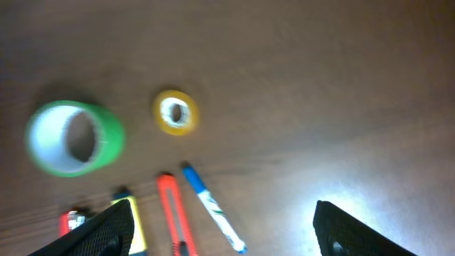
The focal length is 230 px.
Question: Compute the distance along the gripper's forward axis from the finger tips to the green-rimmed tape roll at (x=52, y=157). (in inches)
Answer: 7

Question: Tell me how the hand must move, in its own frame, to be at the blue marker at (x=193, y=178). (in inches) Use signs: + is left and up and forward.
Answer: 2, -5, 7

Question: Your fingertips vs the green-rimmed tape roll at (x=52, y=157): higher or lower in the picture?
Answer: lower

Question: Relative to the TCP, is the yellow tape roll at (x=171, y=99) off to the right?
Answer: no

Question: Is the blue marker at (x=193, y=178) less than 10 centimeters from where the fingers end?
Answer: no

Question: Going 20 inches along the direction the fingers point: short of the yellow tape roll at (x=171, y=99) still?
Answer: no

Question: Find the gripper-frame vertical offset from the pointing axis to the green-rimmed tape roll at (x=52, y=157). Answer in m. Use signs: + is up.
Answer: -0.08

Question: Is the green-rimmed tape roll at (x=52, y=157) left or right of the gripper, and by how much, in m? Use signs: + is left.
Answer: 0.21

